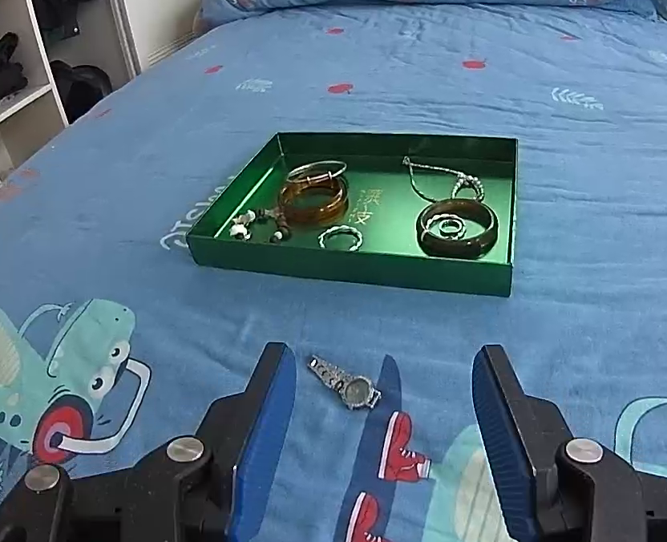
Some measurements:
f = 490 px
(1) Guess how far the point at (215, 230) is from the lens. No need to be exact.
Solution: 0.50 metres
(2) When you look at this photo, can you tell me which of the two, the watch at (346, 382) or the tray at (373, 262), is positioned farther away from the camera that took it?
Solution: the tray
(3) What's the range from the camera to the point at (402, 294)? No need to be exact.
Solution: 0.40 metres
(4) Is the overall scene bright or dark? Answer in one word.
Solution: Bright
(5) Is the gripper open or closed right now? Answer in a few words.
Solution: It is open.
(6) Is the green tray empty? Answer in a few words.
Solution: No, it holds jewelry.
